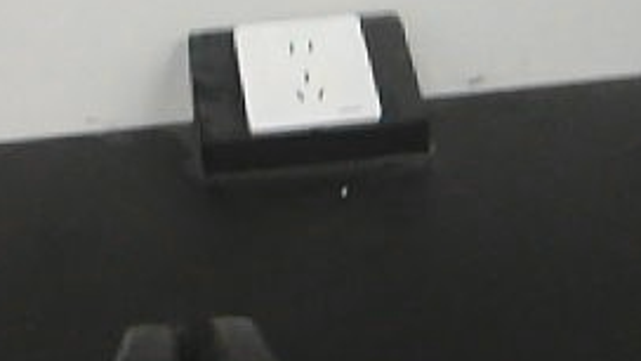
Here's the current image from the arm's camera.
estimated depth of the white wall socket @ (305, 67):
76.1 cm
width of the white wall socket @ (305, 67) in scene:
8.7 cm
